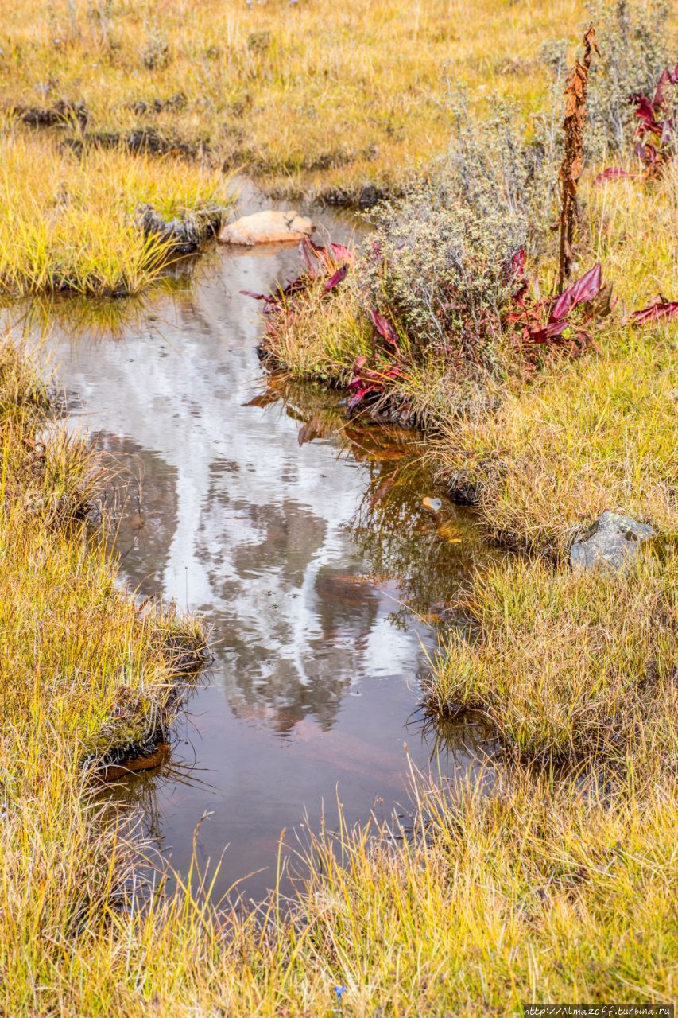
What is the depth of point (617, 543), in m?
3.818
